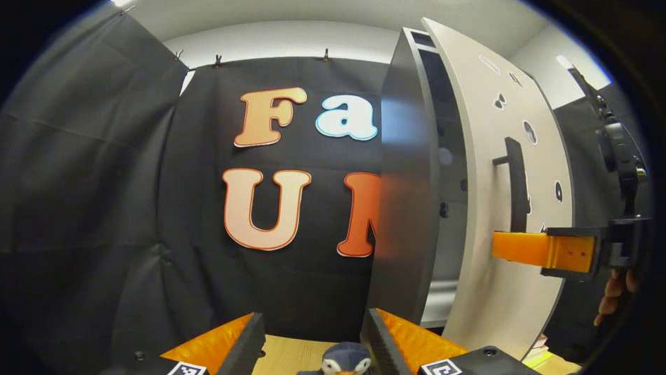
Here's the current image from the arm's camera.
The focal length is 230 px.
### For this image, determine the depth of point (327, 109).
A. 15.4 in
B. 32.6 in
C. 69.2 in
B

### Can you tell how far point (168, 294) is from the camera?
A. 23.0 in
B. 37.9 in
A

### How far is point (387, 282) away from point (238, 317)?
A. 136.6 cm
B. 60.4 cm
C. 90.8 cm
B

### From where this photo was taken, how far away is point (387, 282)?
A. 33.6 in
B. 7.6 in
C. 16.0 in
C

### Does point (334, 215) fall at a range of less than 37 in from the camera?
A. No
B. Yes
B

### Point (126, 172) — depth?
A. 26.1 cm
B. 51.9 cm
B

